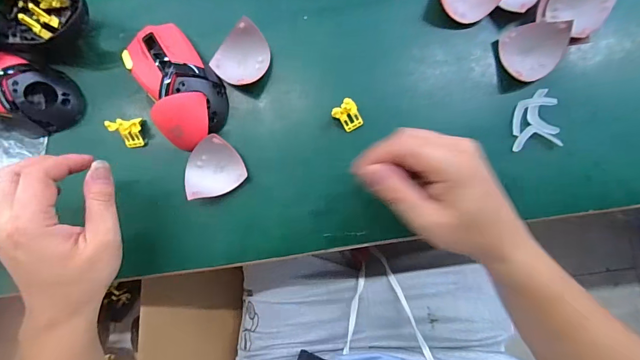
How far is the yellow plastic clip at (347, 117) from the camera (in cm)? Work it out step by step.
Edge pixels: (342, 101), (363, 124)
Real size: about 3.1 cm
Apparent size = sqrt((363 - 342)^2 + (124 - 101)^2) = 31 px
Focal length: about 330 px
Distance from the camera = focal length * real size / apparent size = 330 * 3.1 / 31 = 33.0 cm
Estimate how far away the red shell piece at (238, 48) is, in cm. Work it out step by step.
Edge pixels: (259, 29), (221, 79)
Real size: about 6.4 cm
Apparent size = sqrt((259 - 221)^2 + (79 - 29)^2) = 63 px
Distance from the camera = focal length * real size / apparent size = 330 * 6.4 / 63 = 33.5 cm
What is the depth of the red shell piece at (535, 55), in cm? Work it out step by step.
Edge pixels: (498, 42), (569, 42)
Real size: about 7.0 cm
Apparent size = 569 - 498 = 71 px
Distance from the camera = focal length * real size / apparent size = 330 * 7.0 / 71 = 32.5 cm
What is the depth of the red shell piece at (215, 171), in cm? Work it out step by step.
Edge pixels: (214, 133), (214, 197)
Real size: about 6.4 cm
Apparent size = 197 - 133 = 64 px
Distance from the camera = focal length * real size / apparent size = 330 * 6.4 / 64 = 33.0 cm
